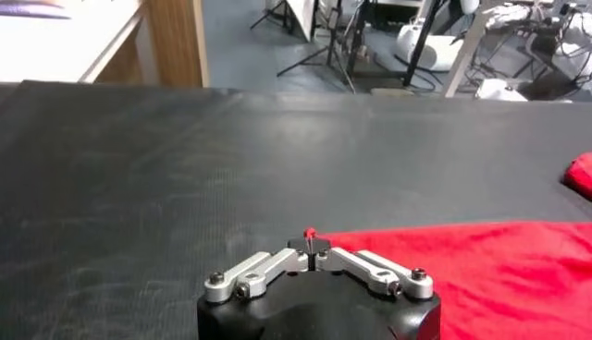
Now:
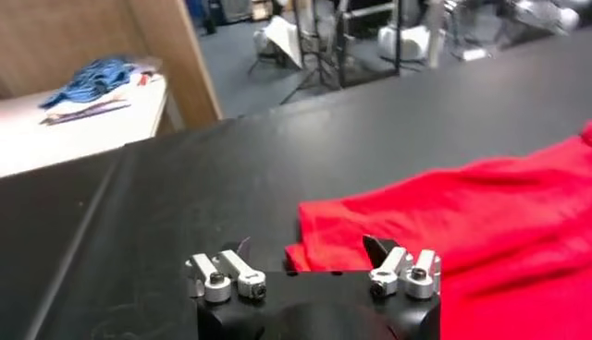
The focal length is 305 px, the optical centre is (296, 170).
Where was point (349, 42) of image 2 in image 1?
[365, 28]
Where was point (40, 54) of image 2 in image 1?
out of view
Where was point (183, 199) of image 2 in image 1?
[74, 239]
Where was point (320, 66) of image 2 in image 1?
[331, 44]
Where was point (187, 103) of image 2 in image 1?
[166, 41]
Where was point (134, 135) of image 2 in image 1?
[53, 67]
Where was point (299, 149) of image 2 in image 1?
[318, 185]
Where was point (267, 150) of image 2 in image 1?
[263, 169]
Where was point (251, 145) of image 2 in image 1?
[236, 150]
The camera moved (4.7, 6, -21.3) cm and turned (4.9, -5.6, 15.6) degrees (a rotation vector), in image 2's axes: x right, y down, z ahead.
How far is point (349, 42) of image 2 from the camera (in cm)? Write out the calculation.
In image 1: (365, 28)
Lens distortion: small
Without the rotation = (365, 28) rotated by (-4.9, 5.6, -15.6) degrees = (356, 39)
Disparity in x = 356 - 349 = 7 px, too small to triangulate
Depth by eye ≈ 359.9 cm
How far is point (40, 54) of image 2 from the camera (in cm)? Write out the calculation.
In image 1: out of view, so can't triangulate
Depth by eye ≈ 107.5 cm
